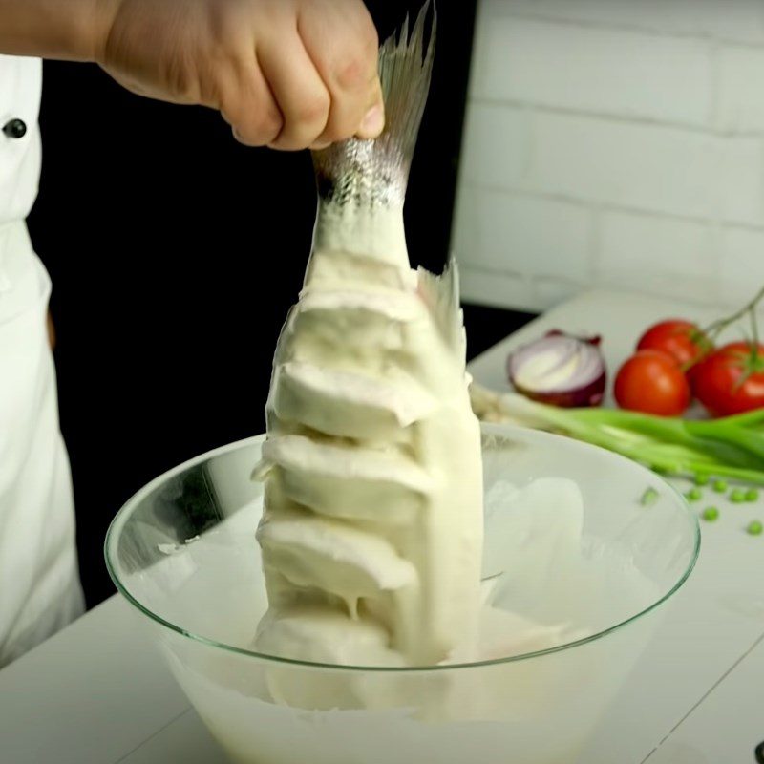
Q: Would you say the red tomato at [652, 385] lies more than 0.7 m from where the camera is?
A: Yes.
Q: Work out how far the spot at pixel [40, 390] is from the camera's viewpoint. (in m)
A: 1.25 m.
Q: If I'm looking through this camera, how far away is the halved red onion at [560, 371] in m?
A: 1.45 m.
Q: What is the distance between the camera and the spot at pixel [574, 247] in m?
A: 1.80 m.
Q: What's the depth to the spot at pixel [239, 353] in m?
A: 1.86 m.
